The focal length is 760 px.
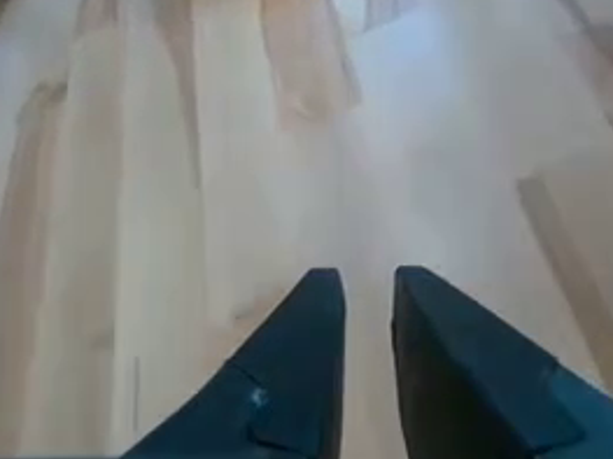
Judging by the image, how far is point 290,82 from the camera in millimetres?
385

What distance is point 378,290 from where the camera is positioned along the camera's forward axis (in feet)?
0.95

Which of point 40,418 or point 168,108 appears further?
point 168,108

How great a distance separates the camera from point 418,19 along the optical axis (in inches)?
14.61

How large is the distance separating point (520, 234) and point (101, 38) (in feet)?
1.09

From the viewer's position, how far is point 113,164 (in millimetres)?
408

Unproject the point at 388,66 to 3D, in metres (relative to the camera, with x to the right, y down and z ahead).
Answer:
(0.039, -0.079, 0.360)

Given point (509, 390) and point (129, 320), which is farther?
point (129, 320)

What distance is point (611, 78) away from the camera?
0.30 metres

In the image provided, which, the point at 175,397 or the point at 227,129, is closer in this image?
the point at 175,397

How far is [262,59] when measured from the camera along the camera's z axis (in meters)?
0.41

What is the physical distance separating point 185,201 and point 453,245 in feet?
0.45

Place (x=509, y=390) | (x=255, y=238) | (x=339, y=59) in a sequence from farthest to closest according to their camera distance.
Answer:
(x=339, y=59) > (x=255, y=238) > (x=509, y=390)

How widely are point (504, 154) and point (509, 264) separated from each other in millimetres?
51

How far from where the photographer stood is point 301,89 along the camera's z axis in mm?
376

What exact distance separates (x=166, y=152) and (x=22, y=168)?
105 mm

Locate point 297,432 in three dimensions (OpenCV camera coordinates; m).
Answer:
(-0.001, 0.017, 0.064)

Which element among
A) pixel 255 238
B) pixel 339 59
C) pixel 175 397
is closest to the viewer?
pixel 175 397

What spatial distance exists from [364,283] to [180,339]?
0.265 feet

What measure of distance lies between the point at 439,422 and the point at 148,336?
256mm

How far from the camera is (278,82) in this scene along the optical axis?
0.39m

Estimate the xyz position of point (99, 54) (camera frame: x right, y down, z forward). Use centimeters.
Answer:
(-13.2, -11.2, 48.4)

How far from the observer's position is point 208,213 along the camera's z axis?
0.35 meters
